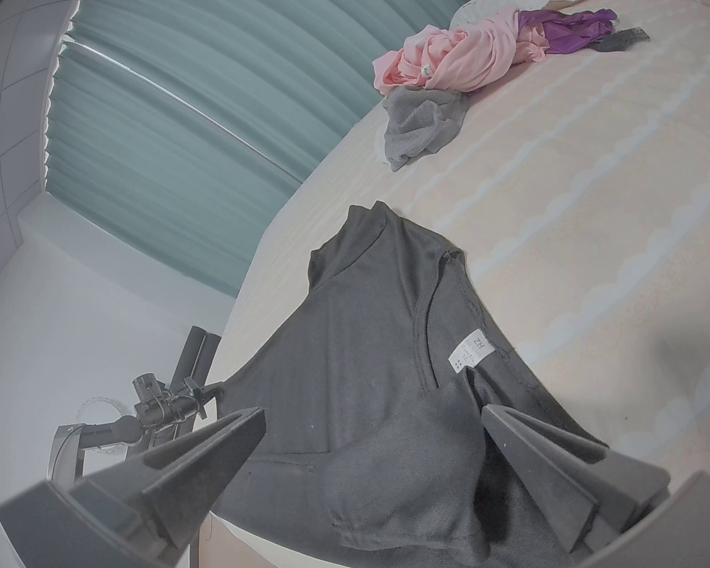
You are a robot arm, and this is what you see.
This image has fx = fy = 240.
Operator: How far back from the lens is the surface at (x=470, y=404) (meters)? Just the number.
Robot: 0.122
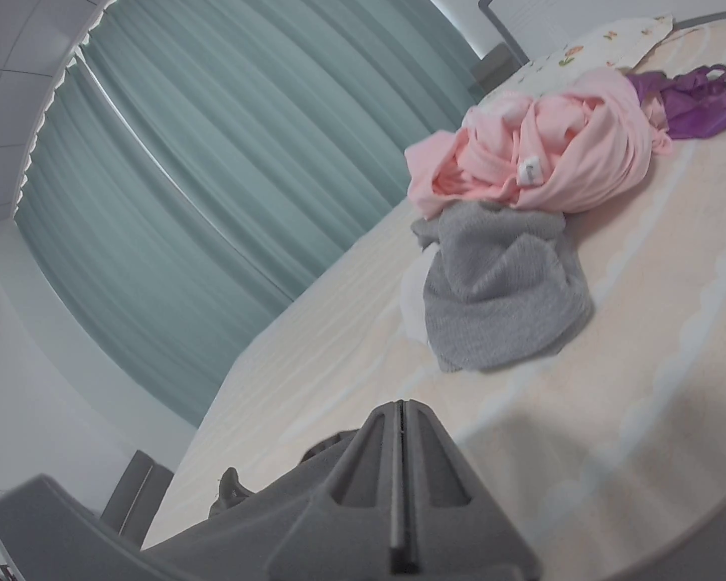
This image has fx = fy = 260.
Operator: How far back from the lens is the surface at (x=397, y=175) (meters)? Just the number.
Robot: 1.245
